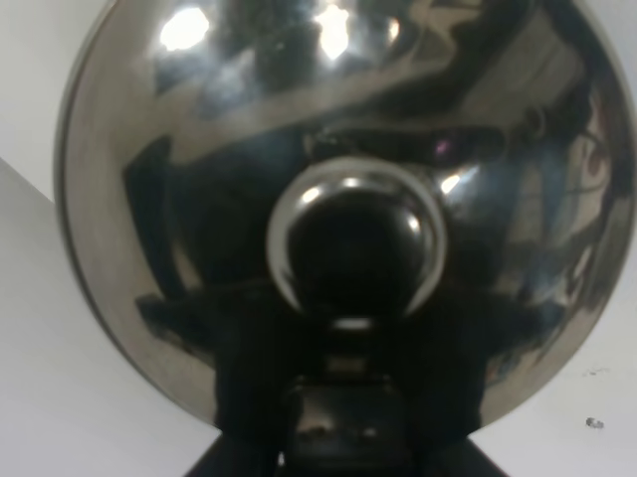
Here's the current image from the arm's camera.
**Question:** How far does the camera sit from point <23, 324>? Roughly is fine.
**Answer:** Around 36cm

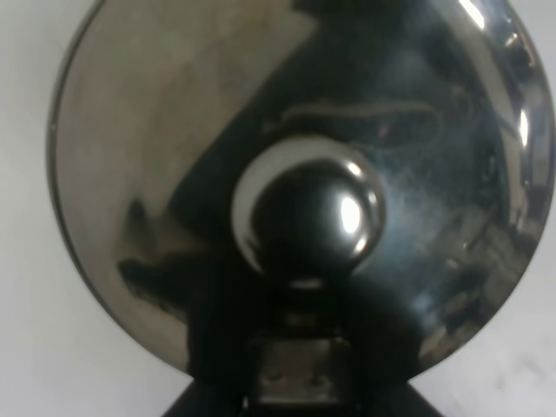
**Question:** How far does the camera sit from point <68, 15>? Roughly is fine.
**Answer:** Around 25cm

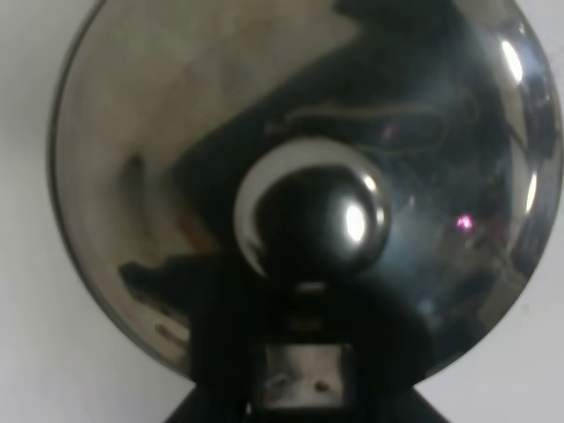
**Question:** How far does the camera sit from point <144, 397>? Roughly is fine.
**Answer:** Around 22cm

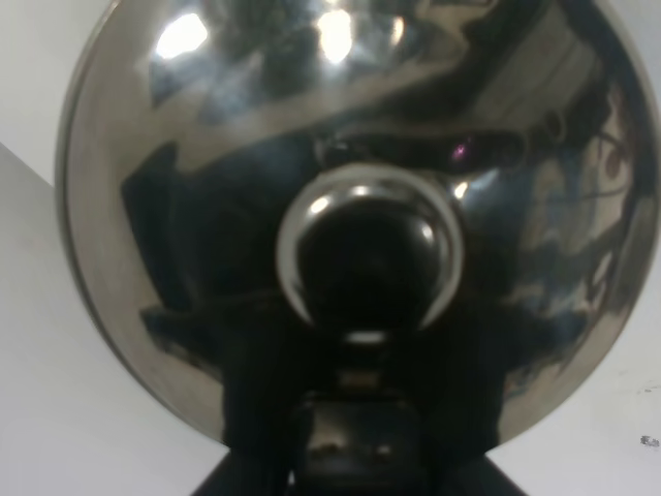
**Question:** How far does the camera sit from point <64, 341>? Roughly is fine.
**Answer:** Around 37cm

